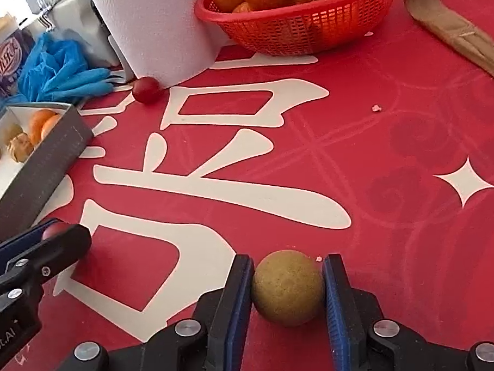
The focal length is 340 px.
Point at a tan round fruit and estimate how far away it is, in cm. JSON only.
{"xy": [288, 288], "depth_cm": 10.0}
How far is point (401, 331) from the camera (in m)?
0.075
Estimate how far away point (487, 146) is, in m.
0.146
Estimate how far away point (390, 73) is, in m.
0.198
